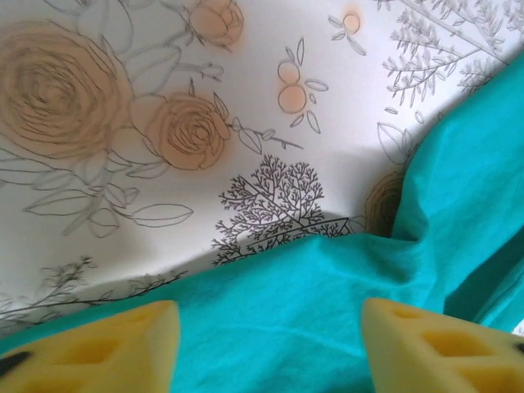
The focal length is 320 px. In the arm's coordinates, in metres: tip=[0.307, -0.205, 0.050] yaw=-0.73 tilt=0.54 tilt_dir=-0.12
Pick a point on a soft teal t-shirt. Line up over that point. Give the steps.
Soft teal t-shirt: at (272, 318)
Going straight down, the gripper lands at: (239, 281)
Error right in the picture ≈ 0.015 m
Error up in the picture ≈ -0.019 m
Picture right, in the arm's axes = (cos(yaw), sin(yaw)) = (cos(-0.73), sin(-0.73)) = (0.745, -0.667)
Picture up, in the arm's axes = (-sin(yaw), cos(yaw)) = (0.667, 0.745)
Move = error right × picture right + error up × picture up = 0.015 × (0.745, -0.667) + (-0.019) × (0.667, 0.745) = (-0.001, -0.024) m
Target = tip + move = (0.307, -0.205) + (-0.001, -0.024) = (0.306, -0.229) m
Length of the move = √((-0.001)² + (-0.024)²) = 0.024 m
Lined up before the move (within 0.02 m)? 0.024 ≥ 0.02, so no
